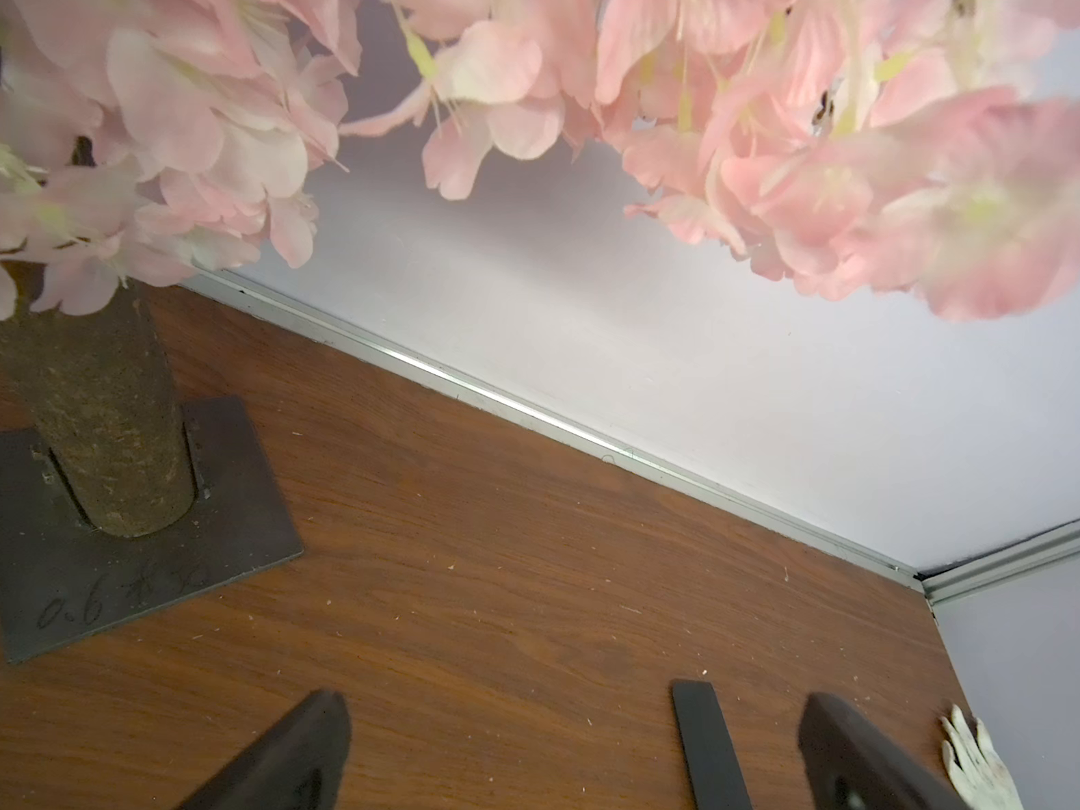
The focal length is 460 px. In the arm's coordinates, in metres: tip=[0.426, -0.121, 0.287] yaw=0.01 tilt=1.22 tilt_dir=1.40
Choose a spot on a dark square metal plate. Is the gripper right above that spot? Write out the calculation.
Dark square metal plate: pixel (76, 581)
Going straight down, the gripper lands at: (374, 796)
Offset right in the picture ≈ -0.192 m
Offset up in the picture ≈ 0.088 m
Picture right, in the arm's axes = (cos(yaw), sin(yaw)) = (cos(0.01), sin(0.01)) = (1.000, 0.010)
Picture up, in the arm's axes = (-sin(yaw), cos(yaw)) = (-0.010, 1.000)
Move = offset right * picture right + offset up * picture up = -0.192 * (1.000, 0.010) + 0.088 * (-0.010, 1.000) = (-0.193, 0.086) m
New position = tip + move = (0.426, -0.121) + (-0.193, 0.086) = (0.233, -0.035) m
Distance to move = sqrt((-0.193)^2 + 0.086^2) = 0.211 m
Lined up (within 0.02 m)? 0.211 >= 0.02, so no
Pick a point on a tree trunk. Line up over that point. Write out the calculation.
Tree trunk: pixel (86, 367)
Going straight down, the gripper lands at: (374, 796)
Offset right in the picture ≈ -0.167 m
Offset up in the picture ≈ 0.115 m
Picture right, in the arm's axes = (cos(yaw), sin(yaw)) = (cos(0.01), sin(0.01)) = (1.000, 0.010)
Picture up, in the arm's axes = (-sin(yaw), cos(yaw)) = (-0.010, 1.000)
Move = offset right * picture right + offset up * picture up = -0.167 * (1.000, 0.010) + 0.115 * (-0.010, 1.000) = (-0.168, 0.113) m
New position = tip + move = (0.426, -0.121) + (-0.168, 0.113) = (0.258, -0.008) m
Distance to move = sqrt((-0.168)^2 + 0.113^2) = 0.202 m
Already lined up (within 0.02 m)? 0.202 >= 0.02, so no
